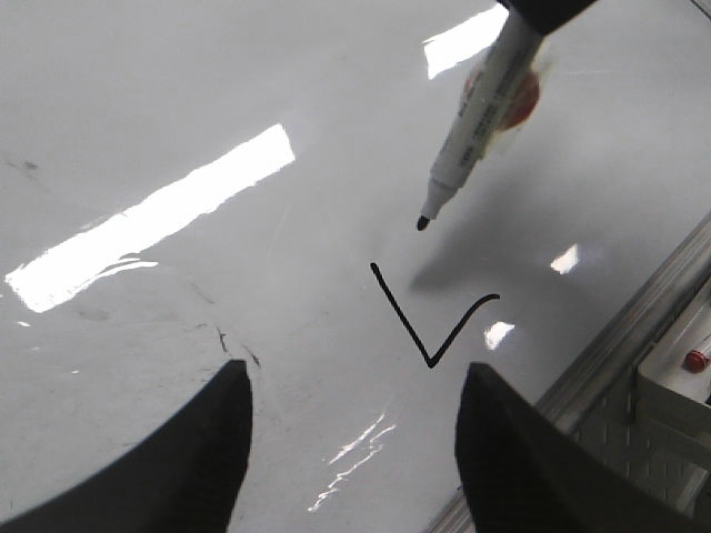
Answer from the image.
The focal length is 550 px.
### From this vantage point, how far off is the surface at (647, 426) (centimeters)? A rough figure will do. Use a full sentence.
From where the picture was taken, the surface at (647, 426) is about 46 centimetres away.

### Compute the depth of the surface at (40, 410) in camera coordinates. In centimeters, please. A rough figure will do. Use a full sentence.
The surface at (40, 410) sits 20 centimetres from the camera.

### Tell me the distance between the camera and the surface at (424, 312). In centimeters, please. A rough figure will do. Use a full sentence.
From the viewpoint of this photo, the surface at (424, 312) is 26 centimetres away.

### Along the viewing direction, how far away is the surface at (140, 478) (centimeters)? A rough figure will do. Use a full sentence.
Along the camera's viewing axis, the surface at (140, 478) is 7 centimetres out.

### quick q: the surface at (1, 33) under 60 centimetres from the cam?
Yes

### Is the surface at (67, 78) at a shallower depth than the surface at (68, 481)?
No

